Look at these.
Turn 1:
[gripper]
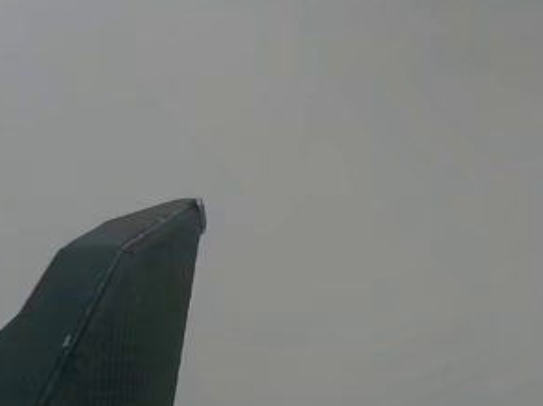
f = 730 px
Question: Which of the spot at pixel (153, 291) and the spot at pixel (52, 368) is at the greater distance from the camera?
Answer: The spot at pixel (153, 291)

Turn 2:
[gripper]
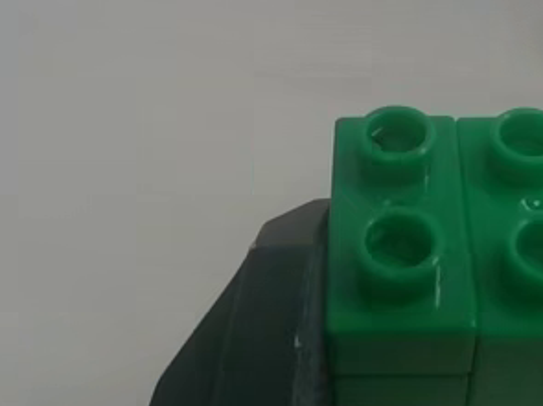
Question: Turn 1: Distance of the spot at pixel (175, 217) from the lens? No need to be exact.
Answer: 9 cm

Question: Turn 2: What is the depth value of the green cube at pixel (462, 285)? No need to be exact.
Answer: 7 cm

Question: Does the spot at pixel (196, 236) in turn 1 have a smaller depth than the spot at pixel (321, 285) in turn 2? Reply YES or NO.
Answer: NO

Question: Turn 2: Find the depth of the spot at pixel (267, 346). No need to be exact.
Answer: 6 cm

